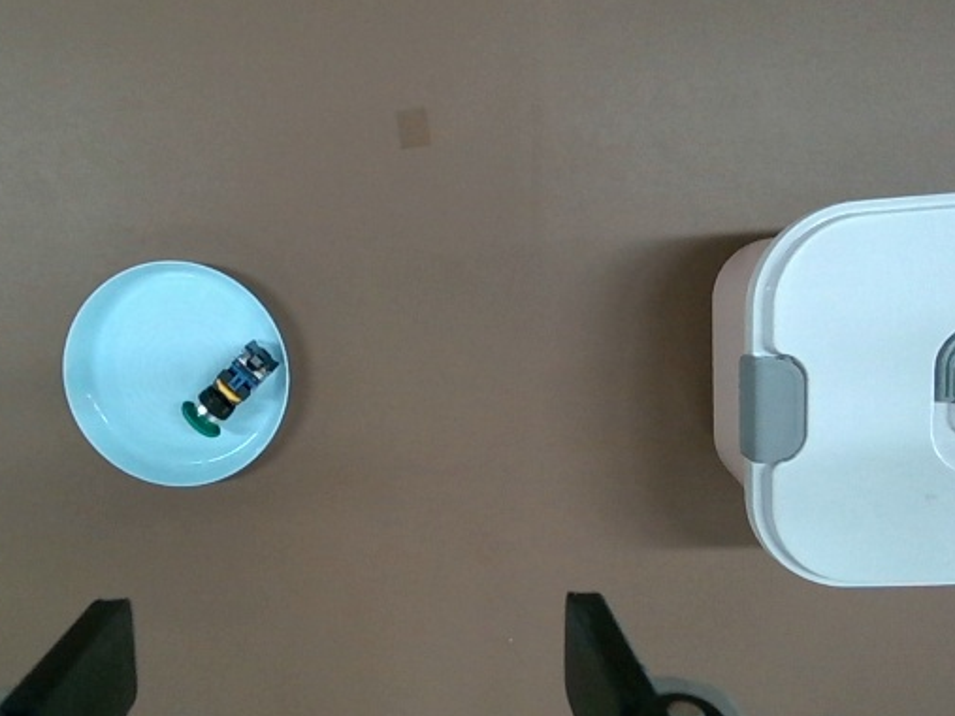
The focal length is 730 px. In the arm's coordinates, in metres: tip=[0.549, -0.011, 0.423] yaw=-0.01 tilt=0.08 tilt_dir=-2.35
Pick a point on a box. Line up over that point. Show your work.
Box: pixel (865, 402)
Going straight down, the gripper lands at: (416, 333)
Error right in the image ≈ 0.270 m
Error up in the image ≈ -0.021 m
Image right, in the arm's axes = (cos(yaw), sin(yaw)) = (cos(-0.01), sin(-0.01)) = (1.000, -0.010)
Image up, in the arm's axes = (-sin(yaw), cos(yaw)) = (0.010, 1.000)
Move = error right * image right + error up * image up = 0.270 * (1.000, -0.010) + (-0.021) * (0.010, 1.000) = (0.270, -0.024) m
New position = tip + move = (0.549, -0.011) + (0.270, -0.024) = (0.819, -0.035) m
Length of the move = sqrt(0.270^2 + (-0.024)^2) = 0.271 m
Lined up before the move (within 0.02 m)? 0.271 >= 0.02, so no
